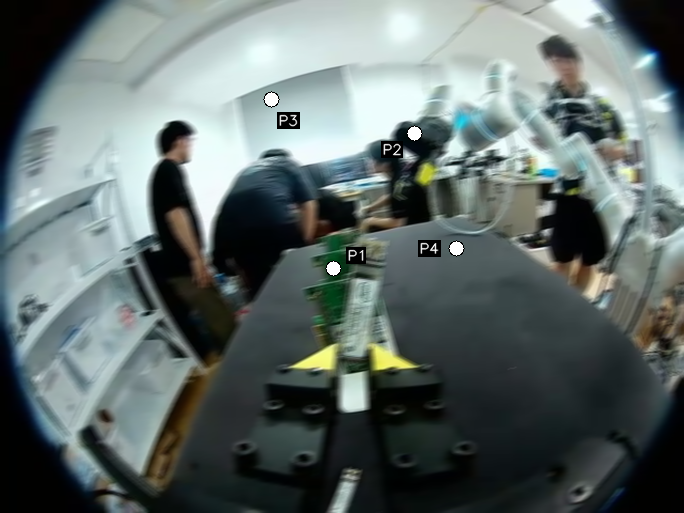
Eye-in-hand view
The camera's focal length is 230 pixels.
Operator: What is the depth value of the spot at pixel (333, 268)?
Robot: 27.2 centimetres.
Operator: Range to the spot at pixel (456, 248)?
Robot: 54.3 centimetres.
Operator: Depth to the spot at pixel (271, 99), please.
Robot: 242.8 centimetres.
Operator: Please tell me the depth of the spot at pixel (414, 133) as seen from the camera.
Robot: 40.2 centimetres.
